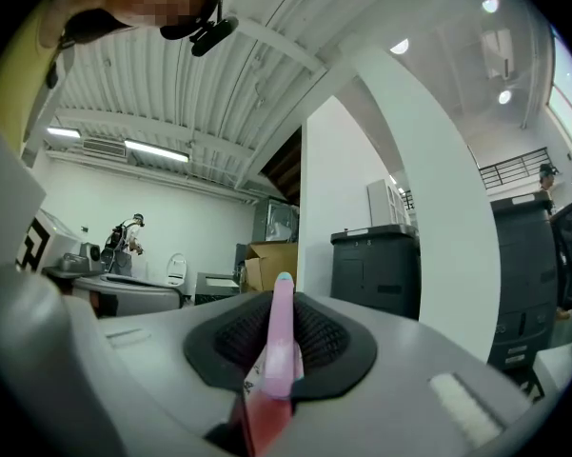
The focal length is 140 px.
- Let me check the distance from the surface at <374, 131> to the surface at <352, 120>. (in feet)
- I get 9.1 ft.
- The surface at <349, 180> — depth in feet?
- Close to 5.2 ft.
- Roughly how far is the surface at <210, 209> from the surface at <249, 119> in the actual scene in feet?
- Best guess: 7.6 ft.
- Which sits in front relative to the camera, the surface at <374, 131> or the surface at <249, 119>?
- The surface at <249, 119> sits closer.
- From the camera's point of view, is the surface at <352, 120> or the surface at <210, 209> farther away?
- The surface at <210, 209> is more distant.
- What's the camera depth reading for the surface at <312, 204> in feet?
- Looks like 3.8 ft.
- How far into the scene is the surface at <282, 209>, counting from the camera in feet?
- Roughly 6.8 ft from the viewpoint.
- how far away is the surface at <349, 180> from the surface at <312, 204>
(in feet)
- I get 2.5 ft.
